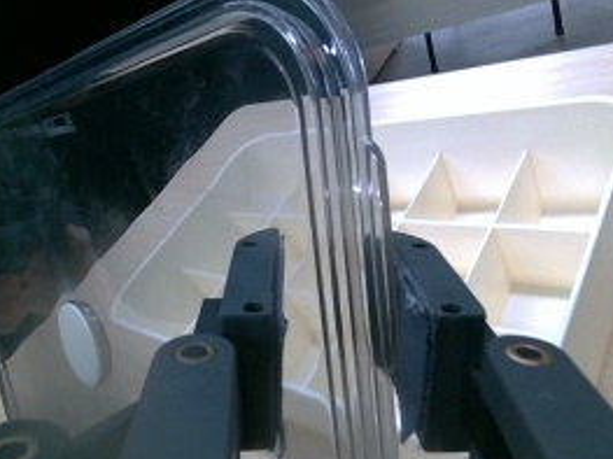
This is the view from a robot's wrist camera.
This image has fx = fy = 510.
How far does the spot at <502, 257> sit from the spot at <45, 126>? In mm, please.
237 millimetres.
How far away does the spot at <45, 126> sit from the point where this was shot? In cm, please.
21.8 centimetres.
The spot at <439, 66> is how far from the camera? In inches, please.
74.0 inches.
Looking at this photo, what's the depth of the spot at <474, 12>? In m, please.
1.477 metres.
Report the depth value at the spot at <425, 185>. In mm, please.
326 millimetres.
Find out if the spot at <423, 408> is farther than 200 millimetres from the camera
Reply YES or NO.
NO.
